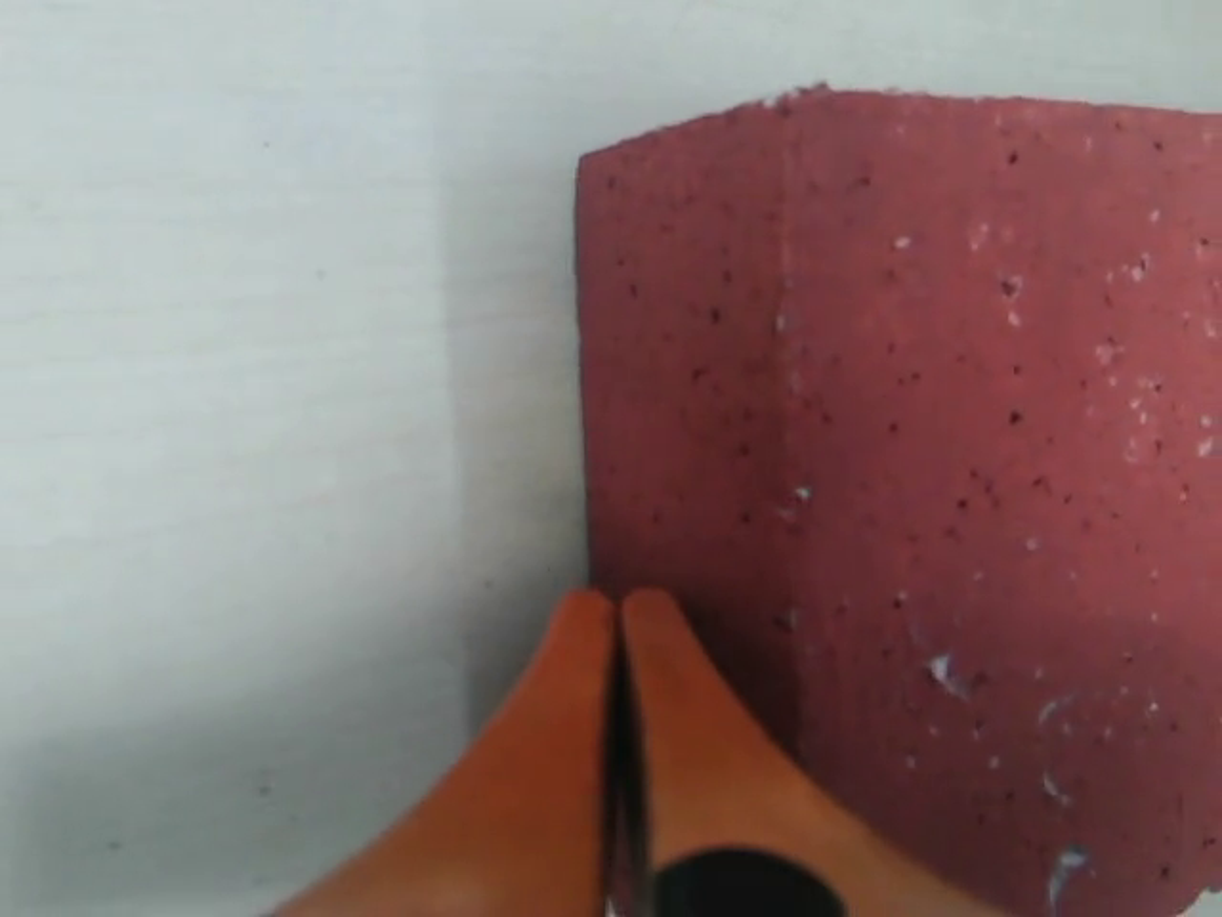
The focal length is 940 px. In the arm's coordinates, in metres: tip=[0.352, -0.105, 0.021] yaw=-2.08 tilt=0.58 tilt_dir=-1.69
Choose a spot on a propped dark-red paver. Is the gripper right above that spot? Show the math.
Propped dark-red paver: pixel (902, 335)
Spot straight below the gripper: (528, 603)
Offset right in the picture ≈ 0.020 m
Offset up in the picture ≈ 0.043 m
Picture right, in the arm's axes = (cos(yaw), sin(yaw)) = (cos(-2.08), sin(-2.08)) = (-0.487, -0.873)
Picture up, in the arm's axes = (-sin(yaw), cos(yaw)) = (0.873, -0.487)
Move = offset right × picture right + offset up × picture up = 0.020 × (-0.487, -0.873) + 0.043 × (0.873, -0.487) = (0.028, -0.038) m
Goal = tip + move = (0.352, -0.105) + (0.028, -0.038) = (0.380, -0.143) m
Distance to move = √(0.028² + (-0.038)²) = 0.047 m
Lined up (within 0.02 m)? 0.047 ≥ 0.02, so no
